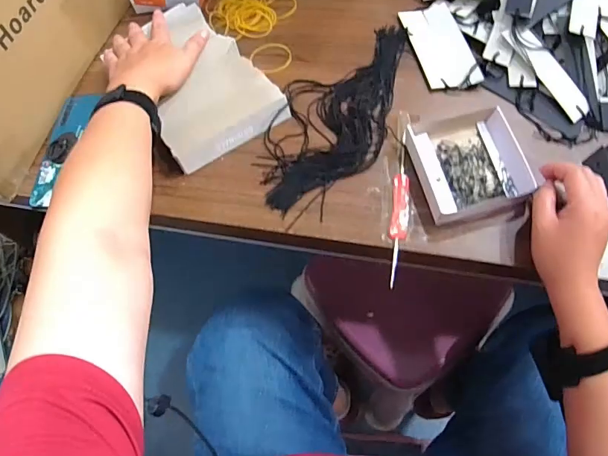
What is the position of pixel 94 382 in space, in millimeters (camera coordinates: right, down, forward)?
(-102, 76, 200)

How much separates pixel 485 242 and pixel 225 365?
317 millimetres

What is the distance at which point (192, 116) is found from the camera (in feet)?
1.528

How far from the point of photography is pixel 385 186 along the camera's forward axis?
44.2 centimetres

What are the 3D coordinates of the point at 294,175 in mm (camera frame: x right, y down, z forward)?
(-9, -52, 454)

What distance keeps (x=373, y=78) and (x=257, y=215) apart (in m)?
0.202

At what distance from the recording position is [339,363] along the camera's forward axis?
2.660ft

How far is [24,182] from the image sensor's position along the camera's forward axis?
488 mm

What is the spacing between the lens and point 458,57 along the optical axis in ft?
1.571

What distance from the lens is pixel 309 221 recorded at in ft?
1.429

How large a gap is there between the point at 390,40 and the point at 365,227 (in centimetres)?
24.0

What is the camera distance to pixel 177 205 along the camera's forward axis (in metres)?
0.459

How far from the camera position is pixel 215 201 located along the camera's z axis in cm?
45.4

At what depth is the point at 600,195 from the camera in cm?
35.2

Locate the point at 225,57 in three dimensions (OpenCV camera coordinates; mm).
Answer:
(-85, -191, 486)

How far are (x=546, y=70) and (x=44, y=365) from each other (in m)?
0.529
